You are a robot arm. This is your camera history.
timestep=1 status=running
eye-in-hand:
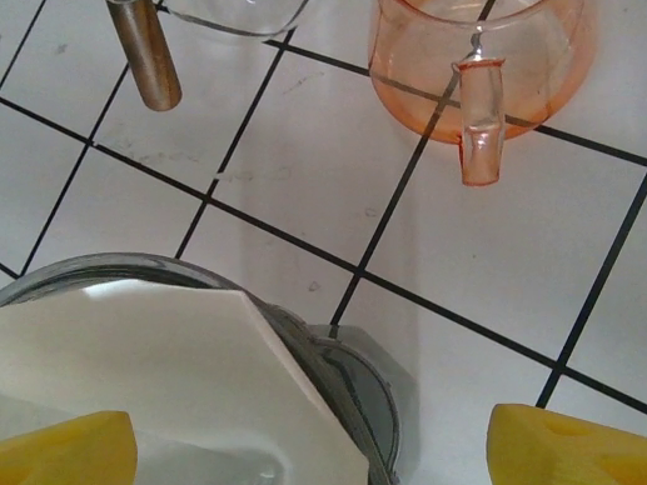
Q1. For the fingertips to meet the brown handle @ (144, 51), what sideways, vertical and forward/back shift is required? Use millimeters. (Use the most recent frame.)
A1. left by 77; up by 53; forward by 187

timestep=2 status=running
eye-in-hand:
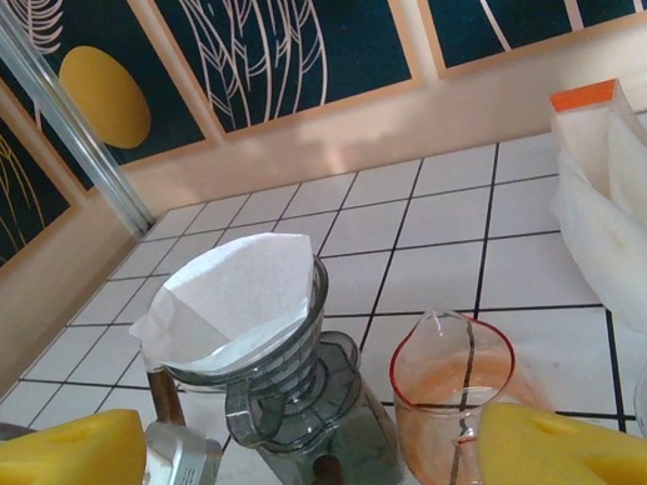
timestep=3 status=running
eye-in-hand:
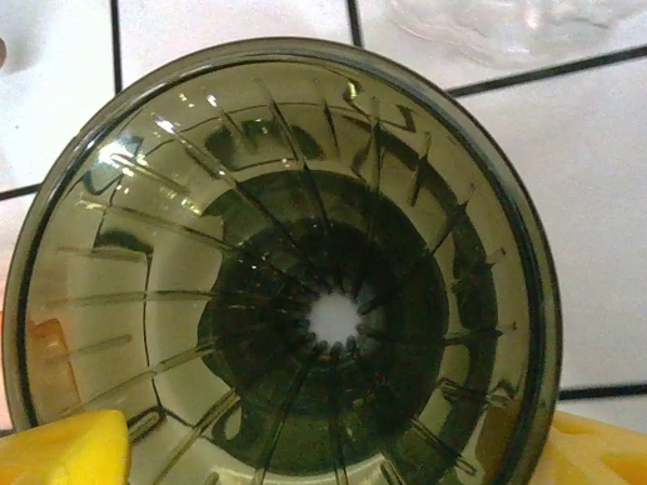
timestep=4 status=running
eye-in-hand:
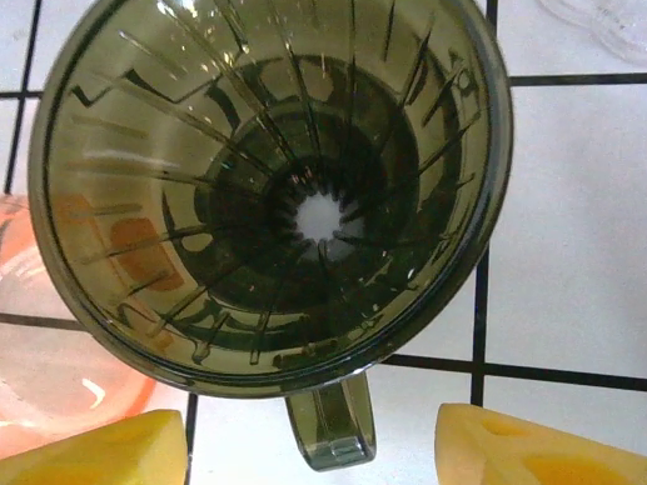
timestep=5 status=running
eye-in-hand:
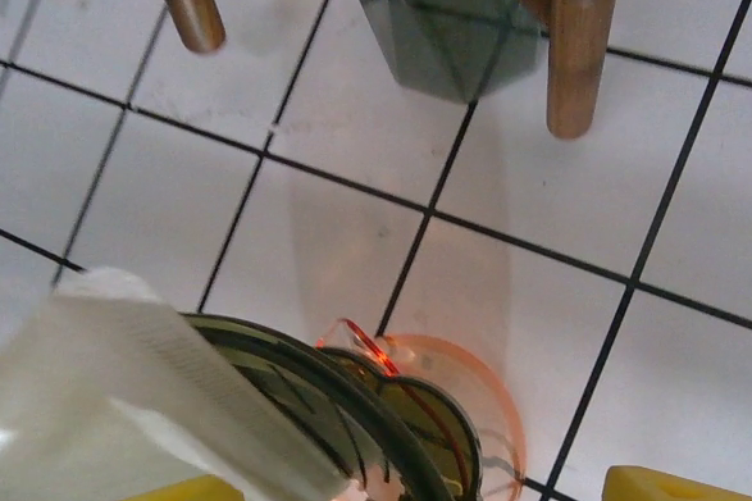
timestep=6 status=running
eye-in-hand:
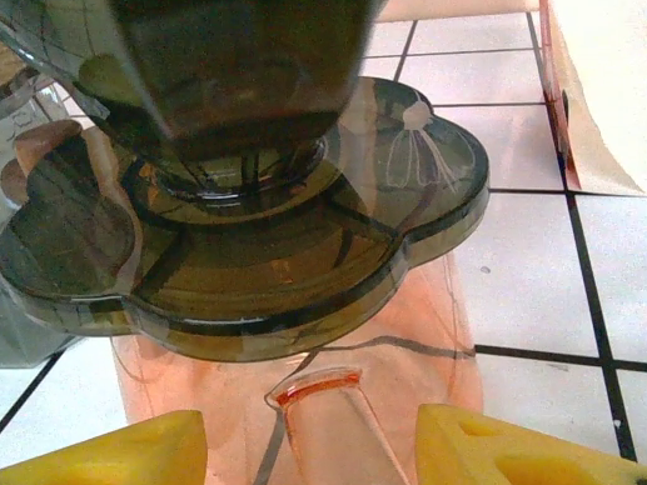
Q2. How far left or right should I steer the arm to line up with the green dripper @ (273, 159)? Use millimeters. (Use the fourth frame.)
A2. left by 10

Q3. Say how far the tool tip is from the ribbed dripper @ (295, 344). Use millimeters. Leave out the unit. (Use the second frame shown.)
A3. 152

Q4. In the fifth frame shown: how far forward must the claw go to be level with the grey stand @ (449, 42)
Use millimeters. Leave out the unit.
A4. 169

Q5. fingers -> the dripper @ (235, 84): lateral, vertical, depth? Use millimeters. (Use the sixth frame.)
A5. left by 10; up by 63; back by 2

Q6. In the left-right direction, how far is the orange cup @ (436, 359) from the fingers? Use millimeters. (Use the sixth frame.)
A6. right by 45

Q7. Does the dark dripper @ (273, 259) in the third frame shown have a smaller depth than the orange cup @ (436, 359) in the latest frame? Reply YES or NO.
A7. YES

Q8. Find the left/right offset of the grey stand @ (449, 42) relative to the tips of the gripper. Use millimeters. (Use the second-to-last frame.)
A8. right by 14

